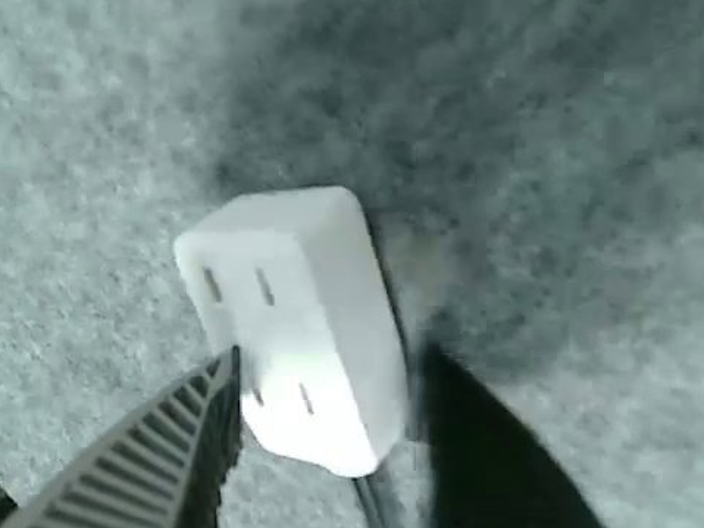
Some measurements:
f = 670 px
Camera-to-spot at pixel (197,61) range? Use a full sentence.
Relative to the camera, the spot at pixel (197,61) sits at a depth of 13.2 cm.

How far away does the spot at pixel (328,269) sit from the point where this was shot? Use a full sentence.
In this image, the depth of the spot at pixel (328,269) is roughly 12.2 cm.

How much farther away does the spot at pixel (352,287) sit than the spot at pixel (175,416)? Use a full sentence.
From the viewpoint, the spot at pixel (352,287) is farther than the spot at pixel (175,416) by approximately 2.2 cm.

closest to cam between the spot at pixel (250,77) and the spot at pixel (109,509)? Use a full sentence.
Looking at the spot at pixel (250,77) and the spot at pixel (109,509), what sits nearer the lens is the spot at pixel (109,509).

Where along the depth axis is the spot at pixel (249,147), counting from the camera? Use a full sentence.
The distance between the camera and the spot at pixel (249,147) comes out to 13.8 cm.

